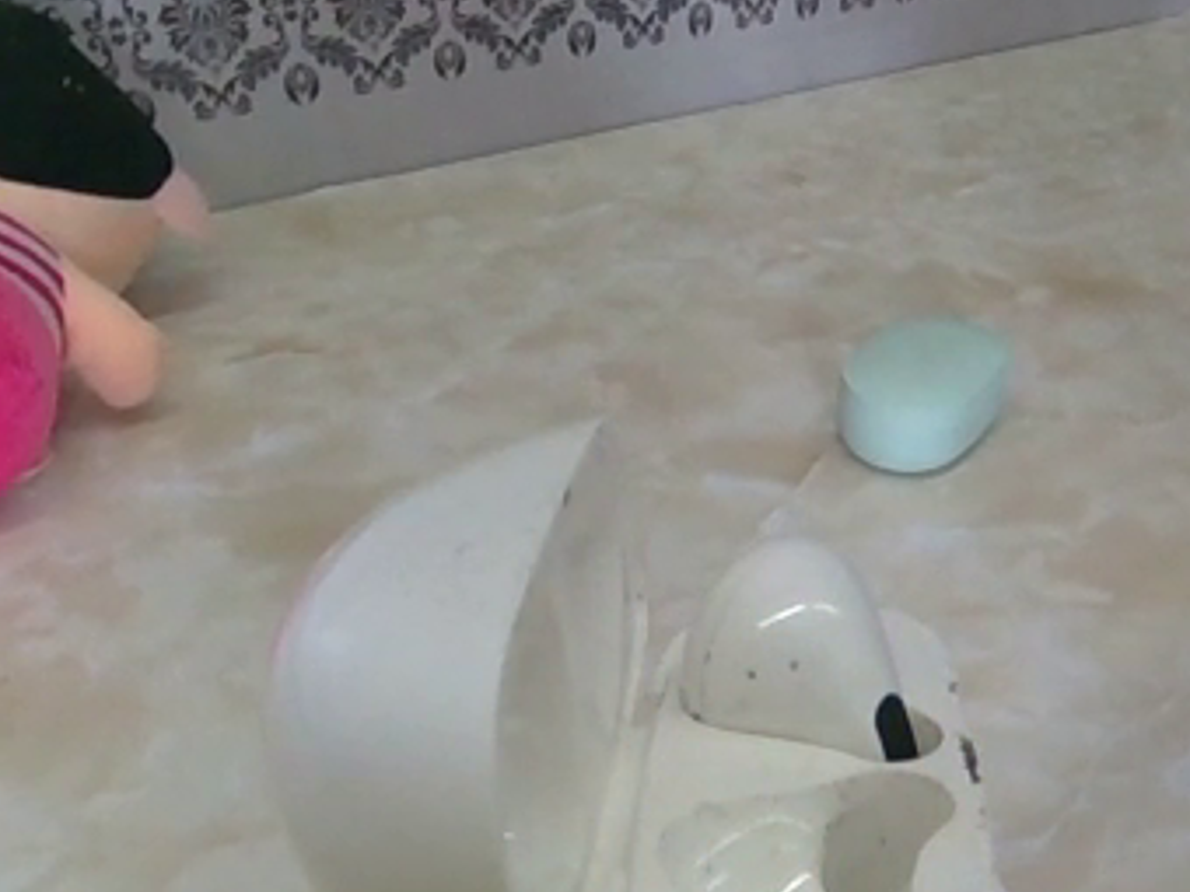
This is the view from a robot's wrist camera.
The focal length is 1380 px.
- Should the camera swing right or left to bring the mint oval case at (x=925, y=386) toward the centre of the view?
- right
- Which side of the mint oval case at (x=925, y=386) would you tap to send it away from the middle of the picture, left or right?
- left
